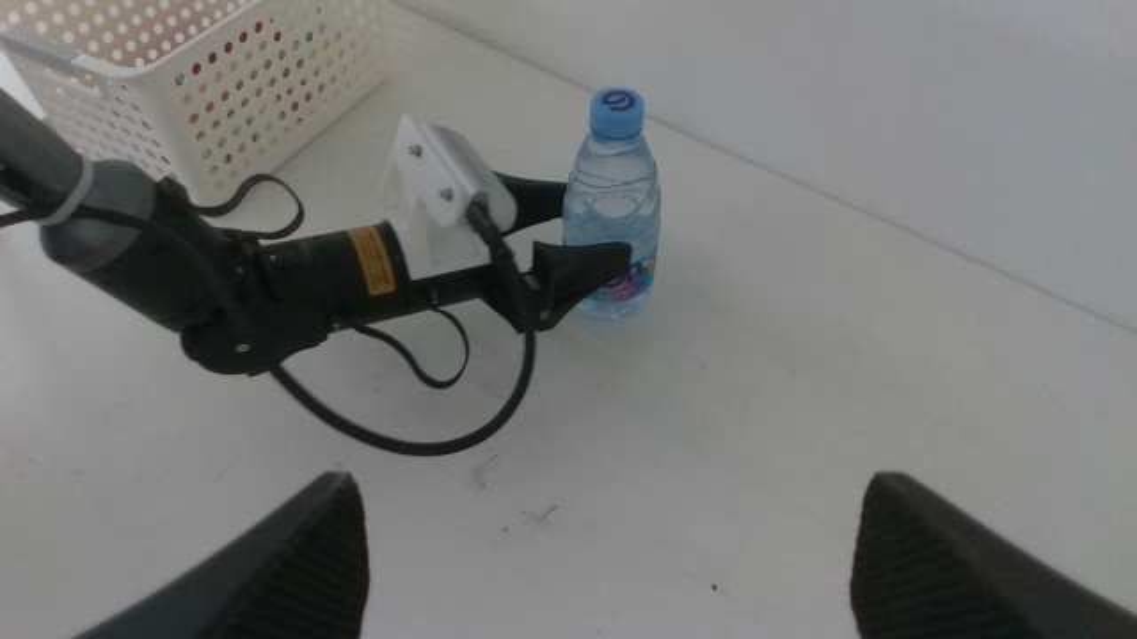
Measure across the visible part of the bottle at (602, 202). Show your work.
Actual size ~ 6.0 cm
Endpoints: (564, 202), (659, 202)
Size in pixels = 659 - 564 = 95 px
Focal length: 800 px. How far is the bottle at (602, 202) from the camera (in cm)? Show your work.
Depth = focal length * actual size / size in pixels = 800 * 6.0 / 95 = 50.5 cm
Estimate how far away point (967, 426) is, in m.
0.516
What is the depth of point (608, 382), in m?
0.532
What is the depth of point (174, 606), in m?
0.080
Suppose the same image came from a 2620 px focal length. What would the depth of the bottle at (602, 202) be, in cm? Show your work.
Depth = focal length * actual size / size in pixels = 2620 * 6.0 / 95 = 165.5 cm
